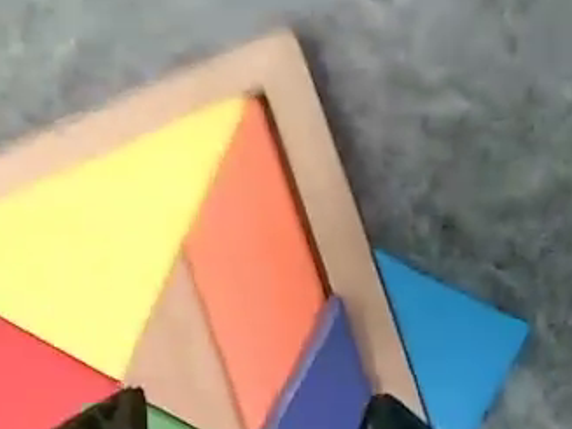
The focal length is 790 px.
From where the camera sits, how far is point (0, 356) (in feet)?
0.611

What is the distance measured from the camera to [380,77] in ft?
0.588

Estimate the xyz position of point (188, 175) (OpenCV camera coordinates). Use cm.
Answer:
(-2.2, -0.9, 18.2)

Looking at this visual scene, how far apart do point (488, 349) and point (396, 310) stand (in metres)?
0.020

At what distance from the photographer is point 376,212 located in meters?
0.179

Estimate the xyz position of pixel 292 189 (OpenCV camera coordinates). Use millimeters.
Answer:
(1, -5, 178)

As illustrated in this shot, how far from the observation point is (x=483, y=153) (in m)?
0.174

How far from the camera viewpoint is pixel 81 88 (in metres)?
0.193

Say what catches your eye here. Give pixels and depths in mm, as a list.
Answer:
- wooden tray (72, 137): 187 mm

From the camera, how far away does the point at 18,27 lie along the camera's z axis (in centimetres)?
19.7

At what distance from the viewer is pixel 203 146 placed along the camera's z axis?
18.1cm

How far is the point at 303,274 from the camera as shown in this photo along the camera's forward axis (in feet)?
0.576

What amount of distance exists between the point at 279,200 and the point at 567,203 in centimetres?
5.8

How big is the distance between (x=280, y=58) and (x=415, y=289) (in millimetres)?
58

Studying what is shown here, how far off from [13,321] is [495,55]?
12.4 cm
